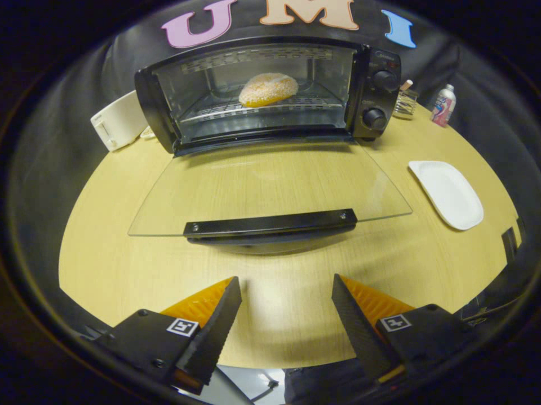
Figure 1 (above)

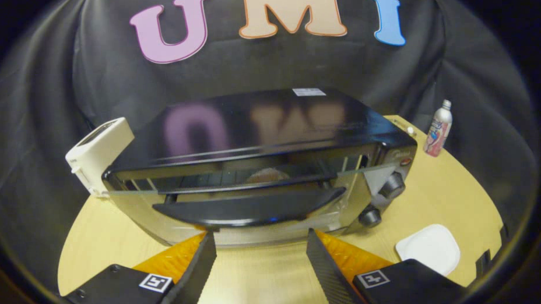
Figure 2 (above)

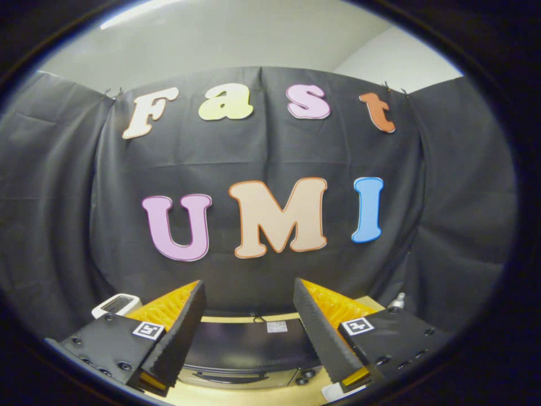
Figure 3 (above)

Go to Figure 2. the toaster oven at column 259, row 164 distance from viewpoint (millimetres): 163
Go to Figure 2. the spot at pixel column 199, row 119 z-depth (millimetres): 244
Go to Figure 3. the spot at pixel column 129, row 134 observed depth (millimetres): 663
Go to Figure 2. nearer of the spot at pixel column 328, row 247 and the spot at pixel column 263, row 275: spot at pixel column 328, row 247
